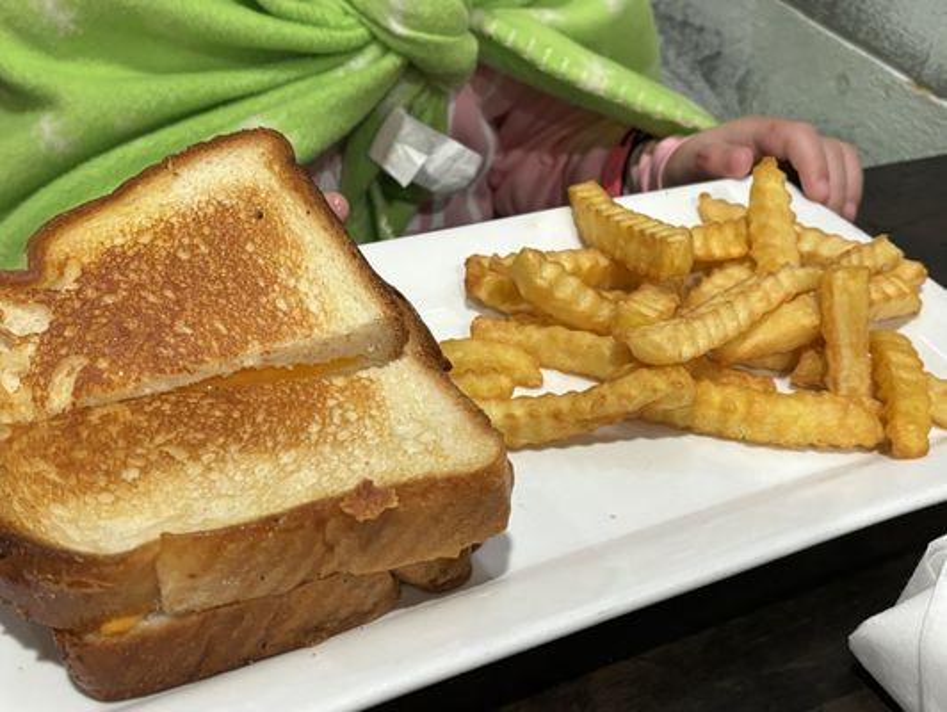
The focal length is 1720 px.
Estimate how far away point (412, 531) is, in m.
0.420
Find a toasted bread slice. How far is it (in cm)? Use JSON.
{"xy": [237, 629], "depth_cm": 40.9}
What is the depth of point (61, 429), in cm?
42.0
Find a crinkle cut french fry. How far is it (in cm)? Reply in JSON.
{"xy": [773, 417], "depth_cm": 48.2}
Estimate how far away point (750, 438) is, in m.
0.487
